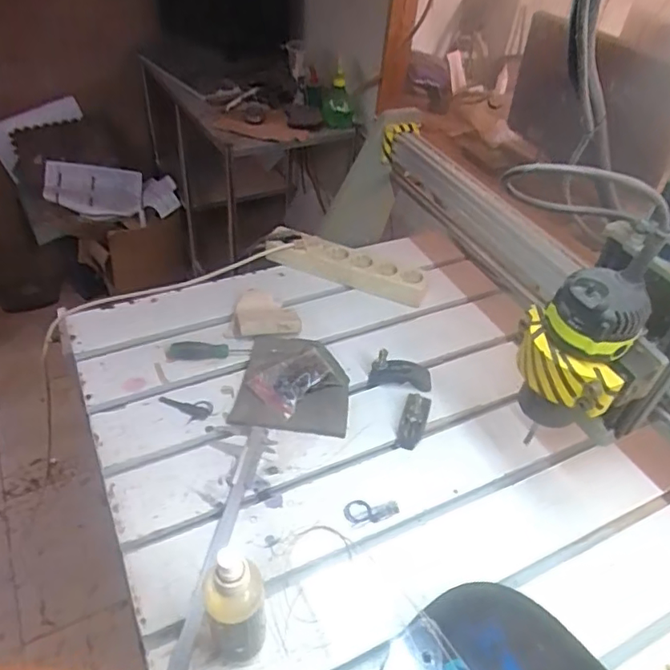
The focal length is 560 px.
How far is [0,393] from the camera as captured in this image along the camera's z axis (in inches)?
67.86

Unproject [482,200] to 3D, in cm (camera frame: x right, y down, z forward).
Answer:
(20.6, -18.7, 77.5)

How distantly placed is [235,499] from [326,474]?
113 millimetres

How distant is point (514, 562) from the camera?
0.628 m

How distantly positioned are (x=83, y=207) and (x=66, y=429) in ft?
2.245

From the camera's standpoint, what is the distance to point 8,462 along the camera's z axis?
5.124 feet

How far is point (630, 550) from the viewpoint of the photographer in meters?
0.649

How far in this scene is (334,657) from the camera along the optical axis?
54.3 centimetres

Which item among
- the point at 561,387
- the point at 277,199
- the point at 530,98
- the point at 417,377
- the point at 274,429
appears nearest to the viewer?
the point at 561,387

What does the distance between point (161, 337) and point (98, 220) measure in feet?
3.656

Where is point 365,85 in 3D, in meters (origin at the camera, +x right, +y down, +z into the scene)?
(0.072, -0.597, 1.334)

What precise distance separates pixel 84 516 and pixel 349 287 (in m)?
1.003

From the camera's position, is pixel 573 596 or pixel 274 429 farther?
pixel 274 429

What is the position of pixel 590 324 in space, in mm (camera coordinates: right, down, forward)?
(223, -9, 488)

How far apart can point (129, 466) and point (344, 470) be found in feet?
0.856

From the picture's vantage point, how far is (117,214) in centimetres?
177.0

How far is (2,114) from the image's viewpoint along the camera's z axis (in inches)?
67.61

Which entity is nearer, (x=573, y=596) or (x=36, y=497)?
(x=573, y=596)

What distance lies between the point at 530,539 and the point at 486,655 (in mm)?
183

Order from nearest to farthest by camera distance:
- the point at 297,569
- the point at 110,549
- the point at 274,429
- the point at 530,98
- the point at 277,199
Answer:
1. the point at 297,569
2. the point at 274,429
3. the point at 530,98
4. the point at 110,549
5. the point at 277,199

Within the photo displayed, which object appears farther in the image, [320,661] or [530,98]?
[530,98]

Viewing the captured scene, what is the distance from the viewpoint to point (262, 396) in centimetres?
73.9

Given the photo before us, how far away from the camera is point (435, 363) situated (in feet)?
2.751
